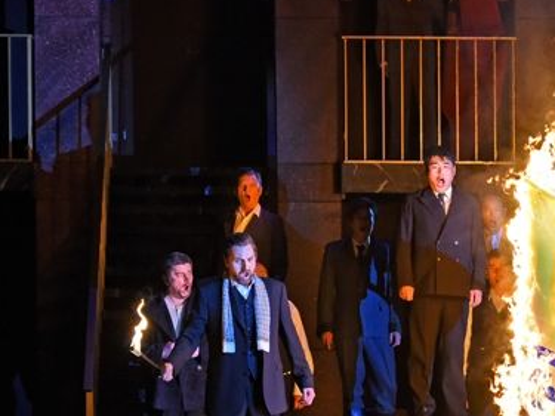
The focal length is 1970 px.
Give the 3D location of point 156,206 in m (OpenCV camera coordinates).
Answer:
(-0.99, -0.01, 16.16)

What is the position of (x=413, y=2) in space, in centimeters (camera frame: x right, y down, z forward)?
(115, -174, 1666)

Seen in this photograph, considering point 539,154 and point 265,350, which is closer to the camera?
point 265,350

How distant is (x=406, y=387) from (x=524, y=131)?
2.37 m

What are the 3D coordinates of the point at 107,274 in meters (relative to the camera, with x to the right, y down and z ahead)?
(-1.33, 0.52, 15.54)

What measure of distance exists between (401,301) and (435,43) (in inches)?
119

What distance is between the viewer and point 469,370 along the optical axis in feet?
44.3

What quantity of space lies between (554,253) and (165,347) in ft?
10.4

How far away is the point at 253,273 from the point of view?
11.9 meters

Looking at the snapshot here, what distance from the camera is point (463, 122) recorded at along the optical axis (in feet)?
54.8

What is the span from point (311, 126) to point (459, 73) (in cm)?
146

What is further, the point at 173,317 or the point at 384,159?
the point at 384,159

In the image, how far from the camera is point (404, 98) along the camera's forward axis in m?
16.7

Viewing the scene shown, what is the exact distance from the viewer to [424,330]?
14.2 m

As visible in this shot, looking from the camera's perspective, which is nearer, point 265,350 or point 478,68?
point 265,350

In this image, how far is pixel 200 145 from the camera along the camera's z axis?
17.8 m

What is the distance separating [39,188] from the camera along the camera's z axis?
16134 millimetres

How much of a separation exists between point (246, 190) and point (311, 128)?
2.13 metres

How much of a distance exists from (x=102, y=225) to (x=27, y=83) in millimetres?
2434

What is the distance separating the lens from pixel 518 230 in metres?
13.5

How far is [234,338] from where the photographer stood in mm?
11990
